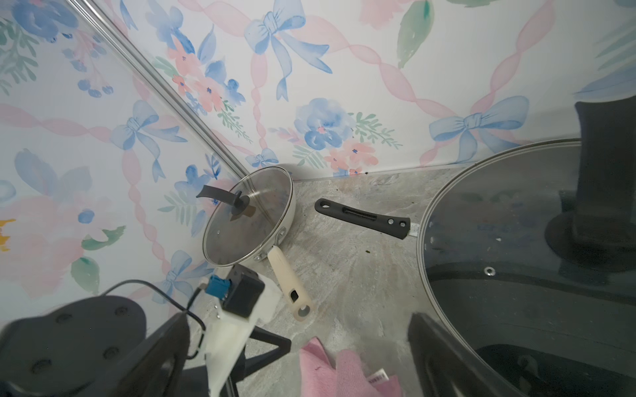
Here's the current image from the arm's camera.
Sliding the pink cloth at pixel <325, 382> over to the black handle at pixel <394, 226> would move it in the image in this vertical direction: up.
To avoid the black handle, the gripper should sidestep left.
As seen in the photo, from the pink cloth at pixel <325, 382> the gripper is off to the left.
